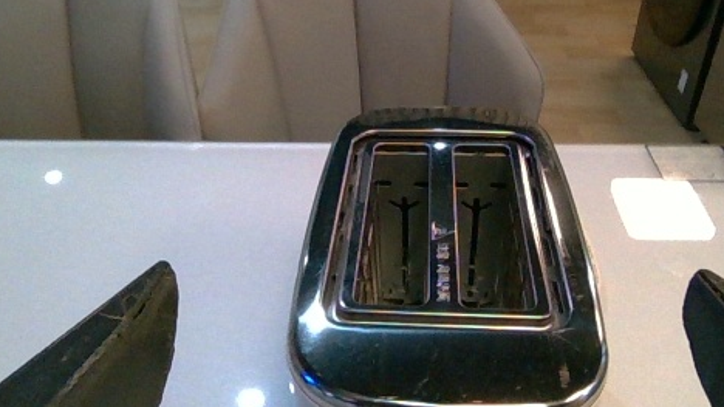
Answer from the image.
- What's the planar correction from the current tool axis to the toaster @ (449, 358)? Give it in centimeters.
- Right by 2.3 centimeters; down by 14.8 centimeters.
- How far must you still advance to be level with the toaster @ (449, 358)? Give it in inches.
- 4.5 inches.
